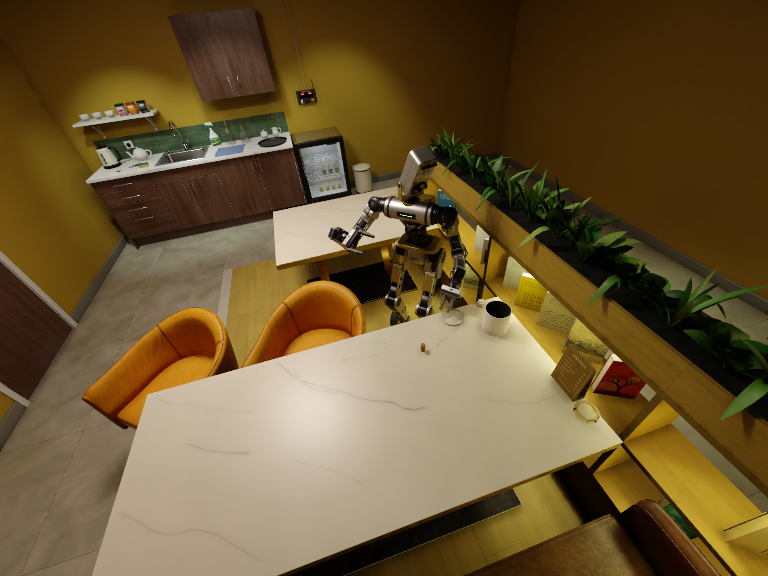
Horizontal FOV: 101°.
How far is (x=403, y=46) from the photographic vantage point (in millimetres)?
3983

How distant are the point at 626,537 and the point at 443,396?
0.838 meters

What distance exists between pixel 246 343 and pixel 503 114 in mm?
4849

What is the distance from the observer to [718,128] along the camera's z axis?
8.130 ft

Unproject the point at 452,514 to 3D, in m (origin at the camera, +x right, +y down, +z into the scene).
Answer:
(0.357, 1.181, 1.662)

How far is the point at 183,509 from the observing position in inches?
44.62

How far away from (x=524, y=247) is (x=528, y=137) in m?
3.737

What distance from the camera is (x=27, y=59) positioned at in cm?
316.2

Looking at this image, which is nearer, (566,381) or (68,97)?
(566,381)

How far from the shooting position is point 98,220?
3.752 meters

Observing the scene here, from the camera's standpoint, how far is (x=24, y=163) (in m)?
2.941

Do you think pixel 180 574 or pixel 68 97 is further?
pixel 68 97

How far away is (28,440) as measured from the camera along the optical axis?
7.202ft

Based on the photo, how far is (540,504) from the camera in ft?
5.503

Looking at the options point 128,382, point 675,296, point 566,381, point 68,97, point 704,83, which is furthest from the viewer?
point 68,97

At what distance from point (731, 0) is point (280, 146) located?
3965mm

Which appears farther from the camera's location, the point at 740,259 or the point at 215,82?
the point at 215,82

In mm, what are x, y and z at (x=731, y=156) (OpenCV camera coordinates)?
(2664, -1008, 2445)

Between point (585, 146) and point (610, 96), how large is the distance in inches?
20.79

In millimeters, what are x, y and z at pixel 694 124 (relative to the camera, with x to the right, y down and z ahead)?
(2549, -1342, 2618)

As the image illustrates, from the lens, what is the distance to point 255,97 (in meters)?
3.876

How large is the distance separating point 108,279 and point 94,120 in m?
1.736

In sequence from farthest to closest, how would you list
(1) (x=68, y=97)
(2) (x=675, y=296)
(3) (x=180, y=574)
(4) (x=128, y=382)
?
(1) (x=68, y=97), (4) (x=128, y=382), (2) (x=675, y=296), (3) (x=180, y=574)
